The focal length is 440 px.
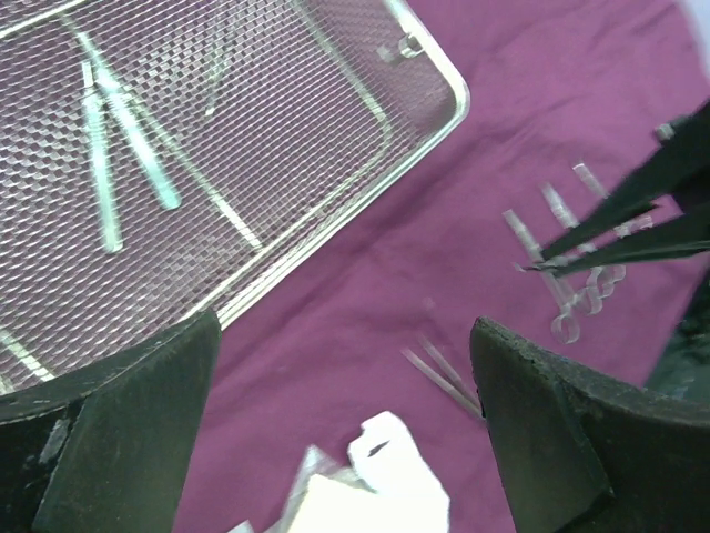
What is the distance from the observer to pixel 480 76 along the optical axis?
1.373 feet

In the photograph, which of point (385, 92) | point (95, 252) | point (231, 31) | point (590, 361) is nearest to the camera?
point (95, 252)

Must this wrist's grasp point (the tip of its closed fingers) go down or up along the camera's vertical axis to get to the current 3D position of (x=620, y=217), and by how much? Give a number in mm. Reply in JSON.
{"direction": "up", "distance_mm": 45}

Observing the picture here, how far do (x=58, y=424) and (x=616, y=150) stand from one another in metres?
0.562

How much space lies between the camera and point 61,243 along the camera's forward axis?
0.871 feet

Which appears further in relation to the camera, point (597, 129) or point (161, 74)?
point (597, 129)

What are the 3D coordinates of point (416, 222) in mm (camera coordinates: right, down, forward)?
(59, -39, 368)

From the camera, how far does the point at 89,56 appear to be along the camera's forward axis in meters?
0.287

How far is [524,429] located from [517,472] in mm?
13

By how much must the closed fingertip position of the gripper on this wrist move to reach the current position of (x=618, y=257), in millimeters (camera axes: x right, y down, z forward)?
(142, -25, 73)

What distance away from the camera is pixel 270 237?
1.038 ft

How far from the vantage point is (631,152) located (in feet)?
1.609

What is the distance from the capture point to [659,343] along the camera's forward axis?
46.0cm

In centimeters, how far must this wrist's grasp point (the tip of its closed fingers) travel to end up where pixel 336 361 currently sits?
18.1

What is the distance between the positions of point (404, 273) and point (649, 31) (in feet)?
1.572

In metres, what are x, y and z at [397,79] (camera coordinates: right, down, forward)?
(0.041, -0.153, 0.349)

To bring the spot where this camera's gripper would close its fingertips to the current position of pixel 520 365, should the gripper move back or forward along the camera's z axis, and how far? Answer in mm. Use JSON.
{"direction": "back", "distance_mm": 46}

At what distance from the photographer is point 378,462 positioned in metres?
0.314

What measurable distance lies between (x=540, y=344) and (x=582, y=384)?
1.135 ft

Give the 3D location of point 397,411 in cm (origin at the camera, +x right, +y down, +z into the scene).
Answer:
(4.0, 11.0, 33.6)

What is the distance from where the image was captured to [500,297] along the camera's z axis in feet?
1.284

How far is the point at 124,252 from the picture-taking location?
0.913 feet

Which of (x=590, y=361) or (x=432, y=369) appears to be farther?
(x=590, y=361)

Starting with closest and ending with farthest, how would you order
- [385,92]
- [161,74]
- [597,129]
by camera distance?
[161,74]
[385,92]
[597,129]

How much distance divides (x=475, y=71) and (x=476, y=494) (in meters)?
0.380

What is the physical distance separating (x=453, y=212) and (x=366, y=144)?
9.7 cm

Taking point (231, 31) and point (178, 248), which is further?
point (231, 31)
